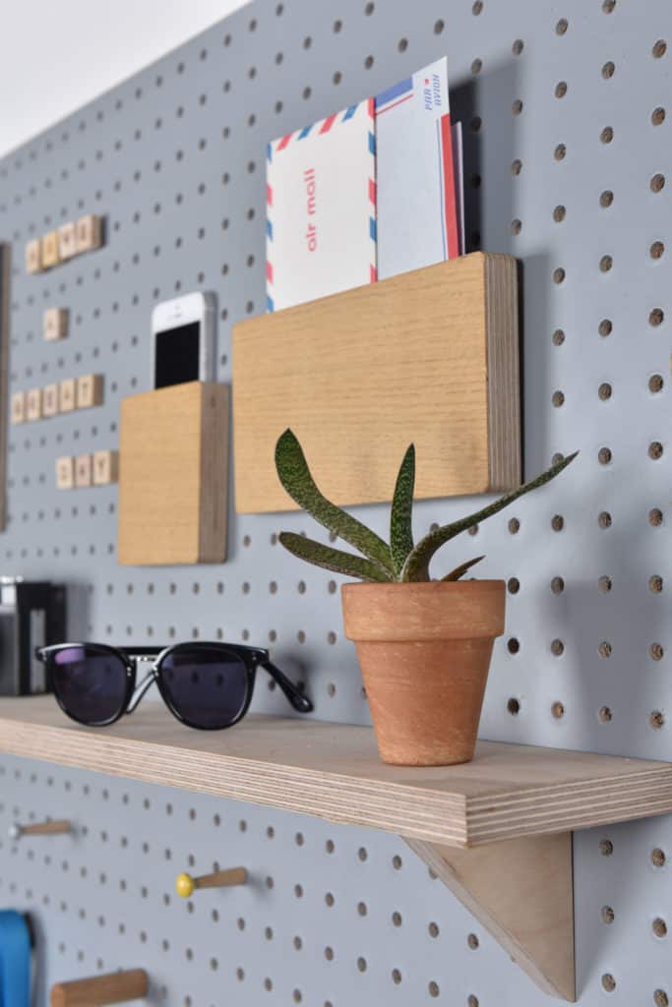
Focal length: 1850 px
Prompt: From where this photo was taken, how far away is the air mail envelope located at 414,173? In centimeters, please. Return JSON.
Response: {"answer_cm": 109.6}

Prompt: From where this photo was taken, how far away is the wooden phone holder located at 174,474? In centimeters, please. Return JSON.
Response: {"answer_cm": 131.4}

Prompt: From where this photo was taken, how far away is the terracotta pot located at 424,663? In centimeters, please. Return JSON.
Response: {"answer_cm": 94.9}

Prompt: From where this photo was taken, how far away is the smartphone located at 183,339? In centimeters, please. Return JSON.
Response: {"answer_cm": 133.4}

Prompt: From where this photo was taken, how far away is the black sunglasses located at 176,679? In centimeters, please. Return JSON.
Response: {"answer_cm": 116.6}

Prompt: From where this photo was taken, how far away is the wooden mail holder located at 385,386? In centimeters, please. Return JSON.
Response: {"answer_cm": 110.3}

